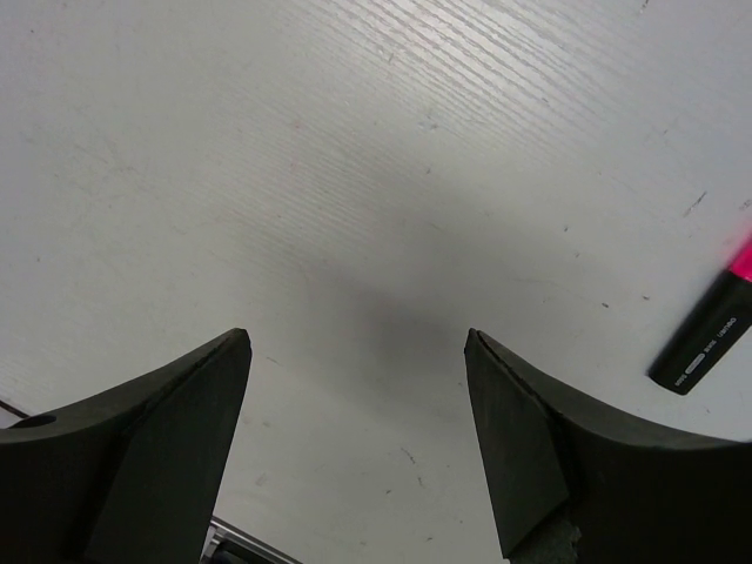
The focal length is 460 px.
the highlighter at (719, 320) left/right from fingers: right by 0.19 metres
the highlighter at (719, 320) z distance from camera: 0.24 metres
